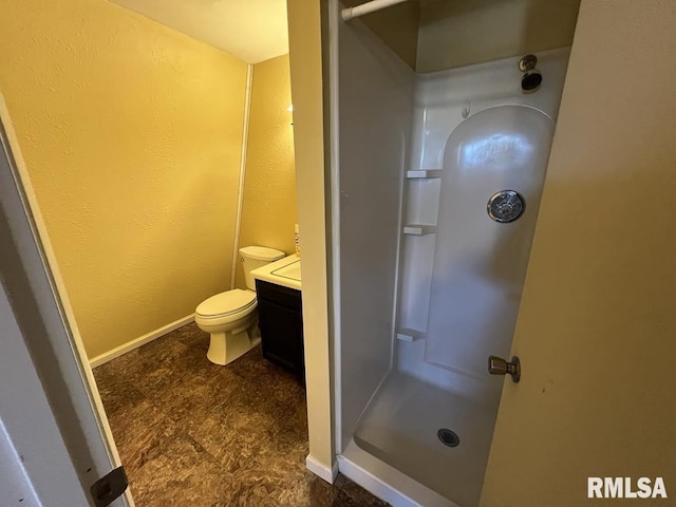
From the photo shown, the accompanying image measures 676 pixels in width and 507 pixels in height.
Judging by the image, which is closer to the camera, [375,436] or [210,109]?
[375,436]

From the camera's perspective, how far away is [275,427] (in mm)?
1560

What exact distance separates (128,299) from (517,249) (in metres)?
2.75

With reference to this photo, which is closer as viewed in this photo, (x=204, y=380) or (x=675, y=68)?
(x=675, y=68)

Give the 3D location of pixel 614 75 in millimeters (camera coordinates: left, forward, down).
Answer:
(-409, 393, -264)

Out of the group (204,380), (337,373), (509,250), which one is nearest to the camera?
(337,373)

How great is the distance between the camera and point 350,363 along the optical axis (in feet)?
4.26

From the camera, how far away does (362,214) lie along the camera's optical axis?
3.96 ft

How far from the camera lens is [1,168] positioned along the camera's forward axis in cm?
30

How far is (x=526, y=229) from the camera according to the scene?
55.0 inches

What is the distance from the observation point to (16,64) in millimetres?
1322

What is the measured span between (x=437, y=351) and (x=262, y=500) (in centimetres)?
126

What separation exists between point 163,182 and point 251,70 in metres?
1.23

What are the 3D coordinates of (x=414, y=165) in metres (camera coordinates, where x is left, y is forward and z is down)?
(-0.47, 1.62, -0.54)

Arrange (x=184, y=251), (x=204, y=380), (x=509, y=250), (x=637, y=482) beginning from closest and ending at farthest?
(x=637, y=482) → (x=509, y=250) → (x=204, y=380) → (x=184, y=251)

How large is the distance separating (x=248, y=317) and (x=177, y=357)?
0.64m

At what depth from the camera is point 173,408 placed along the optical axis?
1.68m

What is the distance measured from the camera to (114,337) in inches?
82.9

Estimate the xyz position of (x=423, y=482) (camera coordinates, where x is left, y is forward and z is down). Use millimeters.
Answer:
(-398, 1242, 1070)

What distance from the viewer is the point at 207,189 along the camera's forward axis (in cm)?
235

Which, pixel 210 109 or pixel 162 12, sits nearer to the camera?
pixel 162 12

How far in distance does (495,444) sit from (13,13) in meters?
2.67

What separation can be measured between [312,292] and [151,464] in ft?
4.23
